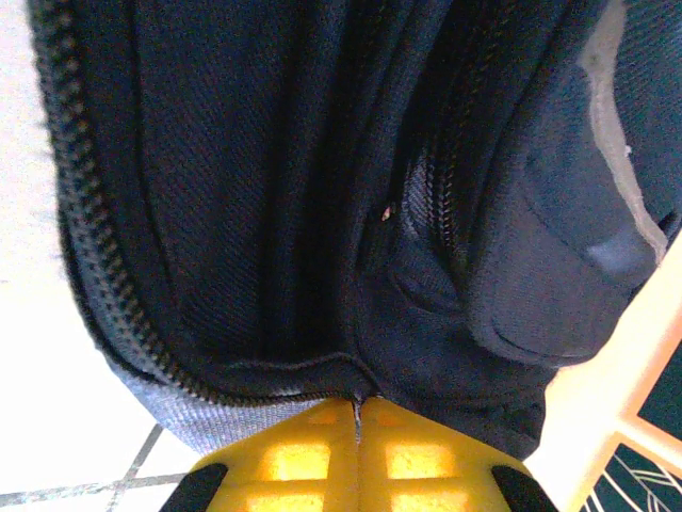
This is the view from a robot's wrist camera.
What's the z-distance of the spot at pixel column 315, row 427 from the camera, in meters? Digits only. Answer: 0.072
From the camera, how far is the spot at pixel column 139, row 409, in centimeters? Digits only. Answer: 11.0
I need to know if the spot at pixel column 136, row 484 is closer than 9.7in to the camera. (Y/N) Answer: Y
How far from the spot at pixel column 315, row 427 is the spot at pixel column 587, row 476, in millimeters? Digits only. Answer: 678
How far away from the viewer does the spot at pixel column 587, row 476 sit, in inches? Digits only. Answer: 23.0
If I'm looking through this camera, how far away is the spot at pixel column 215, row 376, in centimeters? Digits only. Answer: 7.4
